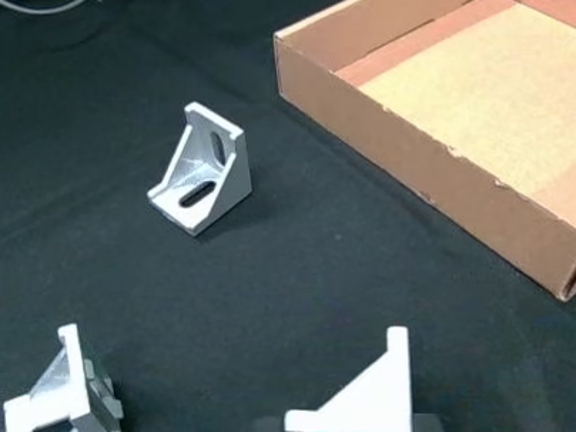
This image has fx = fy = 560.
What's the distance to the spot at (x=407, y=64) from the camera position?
0.356 metres
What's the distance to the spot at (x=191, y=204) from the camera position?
0.276 metres
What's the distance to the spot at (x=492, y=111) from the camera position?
0.322 metres
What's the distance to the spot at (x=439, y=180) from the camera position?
0.261 metres
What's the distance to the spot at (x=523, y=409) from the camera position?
0.205 metres
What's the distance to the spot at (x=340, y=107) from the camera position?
0.297 metres
